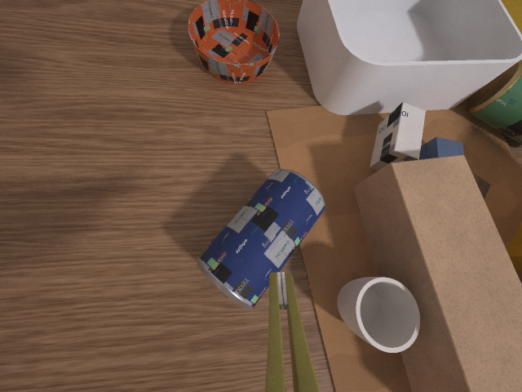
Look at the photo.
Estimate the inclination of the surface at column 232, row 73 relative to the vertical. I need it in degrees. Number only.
13
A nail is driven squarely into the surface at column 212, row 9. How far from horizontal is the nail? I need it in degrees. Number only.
10
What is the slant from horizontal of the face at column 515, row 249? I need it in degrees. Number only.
90
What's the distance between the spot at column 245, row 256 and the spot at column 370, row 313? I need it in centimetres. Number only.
15.5
